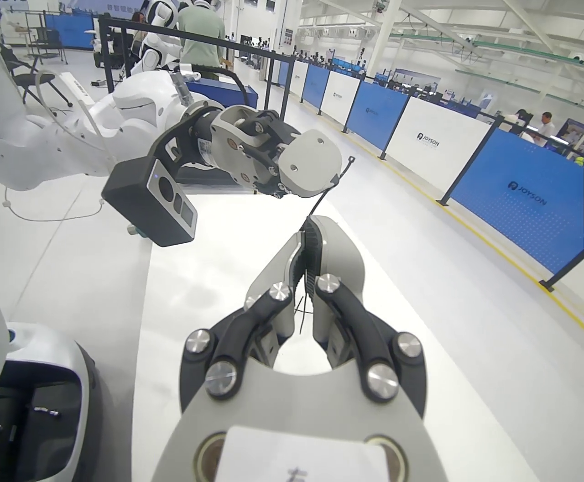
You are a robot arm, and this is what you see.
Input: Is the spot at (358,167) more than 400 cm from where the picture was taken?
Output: No.
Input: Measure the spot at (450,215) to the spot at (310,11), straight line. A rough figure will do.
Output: My estimate is 633 cm.
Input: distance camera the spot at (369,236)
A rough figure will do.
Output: Estimated at 196 cm.
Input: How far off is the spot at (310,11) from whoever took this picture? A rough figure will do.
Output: About 530 cm.
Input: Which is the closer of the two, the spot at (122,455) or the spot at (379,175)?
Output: It's the spot at (122,455).
